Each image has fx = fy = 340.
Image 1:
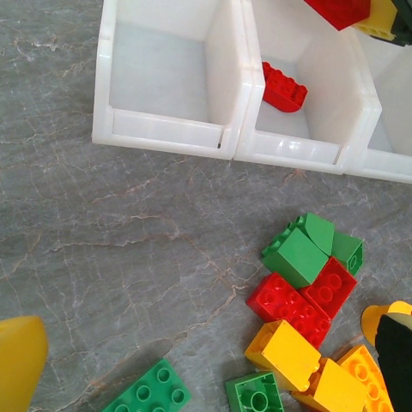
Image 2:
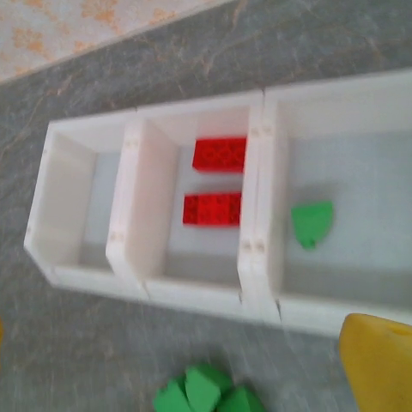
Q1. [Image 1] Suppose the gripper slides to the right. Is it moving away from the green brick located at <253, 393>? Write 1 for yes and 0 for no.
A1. 0

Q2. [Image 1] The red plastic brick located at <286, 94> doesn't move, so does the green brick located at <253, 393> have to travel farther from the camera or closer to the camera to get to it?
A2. Farther

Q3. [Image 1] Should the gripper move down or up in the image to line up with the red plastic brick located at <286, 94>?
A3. Up

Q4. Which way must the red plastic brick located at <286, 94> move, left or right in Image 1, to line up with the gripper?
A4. Left

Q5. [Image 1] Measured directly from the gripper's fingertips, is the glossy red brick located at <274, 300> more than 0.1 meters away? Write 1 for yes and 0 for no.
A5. 1

